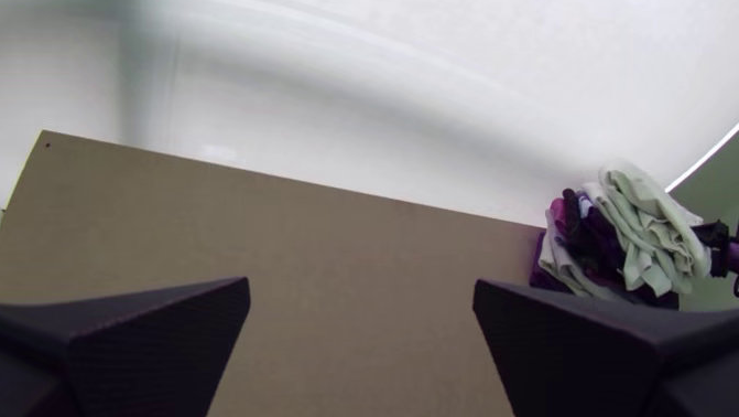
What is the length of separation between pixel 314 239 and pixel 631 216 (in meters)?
0.542

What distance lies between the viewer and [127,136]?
1.697 feet

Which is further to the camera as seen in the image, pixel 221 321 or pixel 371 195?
pixel 371 195

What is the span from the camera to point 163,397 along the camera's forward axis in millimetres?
62

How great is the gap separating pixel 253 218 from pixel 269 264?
68 millimetres

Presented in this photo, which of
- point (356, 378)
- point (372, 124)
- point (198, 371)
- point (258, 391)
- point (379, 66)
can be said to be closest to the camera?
point (198, 371)

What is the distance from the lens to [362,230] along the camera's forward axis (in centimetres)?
56.7

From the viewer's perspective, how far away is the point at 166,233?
0.426 meters

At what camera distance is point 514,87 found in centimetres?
56.4

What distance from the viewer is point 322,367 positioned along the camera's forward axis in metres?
0.424

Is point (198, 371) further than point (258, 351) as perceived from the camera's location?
No

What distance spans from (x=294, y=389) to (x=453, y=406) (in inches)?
8.75

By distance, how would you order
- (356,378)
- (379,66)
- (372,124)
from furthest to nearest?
(372,124) → (379,66) → (356,378)

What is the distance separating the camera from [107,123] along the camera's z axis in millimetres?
486

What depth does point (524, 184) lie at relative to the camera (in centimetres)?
78.6

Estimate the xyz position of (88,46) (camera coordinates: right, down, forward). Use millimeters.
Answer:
(-376, -212, 371)

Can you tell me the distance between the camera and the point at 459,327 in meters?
0.546

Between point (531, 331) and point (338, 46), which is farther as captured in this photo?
point (338, 46)

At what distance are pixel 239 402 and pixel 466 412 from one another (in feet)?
1.007

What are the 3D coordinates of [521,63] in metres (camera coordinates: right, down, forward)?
(0.236, -0.221, 0.523)

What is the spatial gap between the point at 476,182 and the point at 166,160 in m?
0.574

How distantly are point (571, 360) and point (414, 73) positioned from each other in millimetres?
508

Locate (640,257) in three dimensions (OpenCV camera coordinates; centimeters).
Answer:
(46.3, 8.9, 52.6)
